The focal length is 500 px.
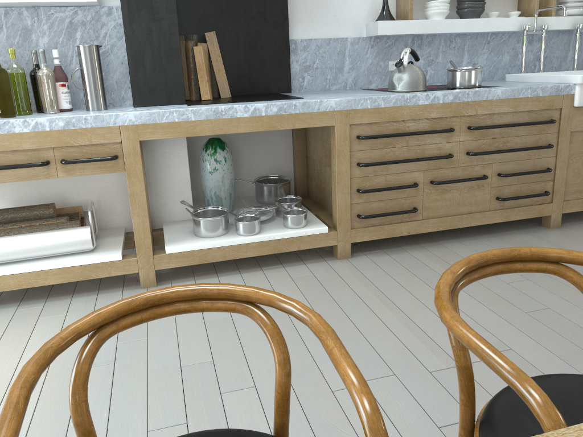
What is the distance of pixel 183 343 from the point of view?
7.25 ft

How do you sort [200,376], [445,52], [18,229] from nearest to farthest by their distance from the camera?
[200,376] → [18,229] → [445,52]

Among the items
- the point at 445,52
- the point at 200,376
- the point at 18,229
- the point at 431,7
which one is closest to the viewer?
the point at 200,376

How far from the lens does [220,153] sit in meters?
3.25

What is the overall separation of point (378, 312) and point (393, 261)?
2.16 ft

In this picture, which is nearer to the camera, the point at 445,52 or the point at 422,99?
the point at 422,99

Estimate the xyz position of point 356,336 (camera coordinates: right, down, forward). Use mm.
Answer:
(283, 583, 2208)

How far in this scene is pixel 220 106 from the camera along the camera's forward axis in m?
2.66

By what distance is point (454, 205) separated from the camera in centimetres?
321

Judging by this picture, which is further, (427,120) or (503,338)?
(427,120)

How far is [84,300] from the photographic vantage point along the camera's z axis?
105 inches

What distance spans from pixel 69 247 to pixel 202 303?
190cm

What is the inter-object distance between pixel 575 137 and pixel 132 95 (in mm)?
2812

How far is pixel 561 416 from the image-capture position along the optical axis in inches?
27.6

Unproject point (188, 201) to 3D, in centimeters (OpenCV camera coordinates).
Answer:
(-66, -1, 325)

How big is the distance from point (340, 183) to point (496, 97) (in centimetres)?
111

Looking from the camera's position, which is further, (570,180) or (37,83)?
(570,180)

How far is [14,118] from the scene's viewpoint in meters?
2.49

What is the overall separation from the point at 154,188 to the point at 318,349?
1.60 meters

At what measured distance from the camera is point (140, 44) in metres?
2.77

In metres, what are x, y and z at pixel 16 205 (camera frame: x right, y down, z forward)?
(-1.62, 0.01, 2.98)

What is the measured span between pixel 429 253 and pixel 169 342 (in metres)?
1.67

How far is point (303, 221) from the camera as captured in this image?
9.81 feet
